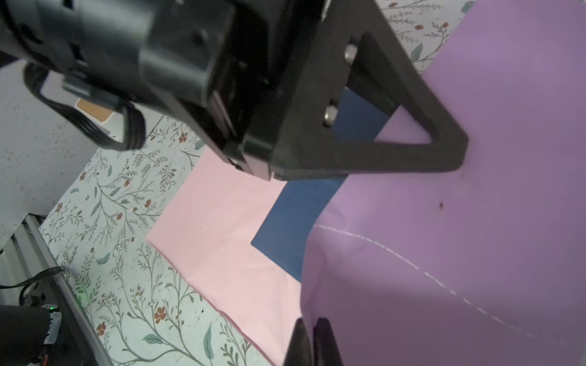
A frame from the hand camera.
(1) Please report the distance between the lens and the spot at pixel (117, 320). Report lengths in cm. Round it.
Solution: Its depth is about 32 cm.
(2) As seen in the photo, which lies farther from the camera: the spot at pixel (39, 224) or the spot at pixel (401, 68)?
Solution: My answer is the spot at pixel (39, 224).
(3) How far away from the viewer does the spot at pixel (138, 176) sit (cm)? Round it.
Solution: 43 cm, roughly.
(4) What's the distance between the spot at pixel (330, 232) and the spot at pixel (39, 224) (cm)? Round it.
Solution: roughly 66 cm
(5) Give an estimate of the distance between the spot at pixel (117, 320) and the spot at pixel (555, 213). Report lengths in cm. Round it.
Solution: My estimate is 41 cm.
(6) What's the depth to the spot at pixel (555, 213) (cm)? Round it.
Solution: Maybe 11 cm.
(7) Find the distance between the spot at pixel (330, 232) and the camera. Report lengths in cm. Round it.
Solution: Roughly 10 cm from the viewpoint.
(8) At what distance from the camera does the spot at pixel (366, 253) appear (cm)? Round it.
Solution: 10 cm from the camera.
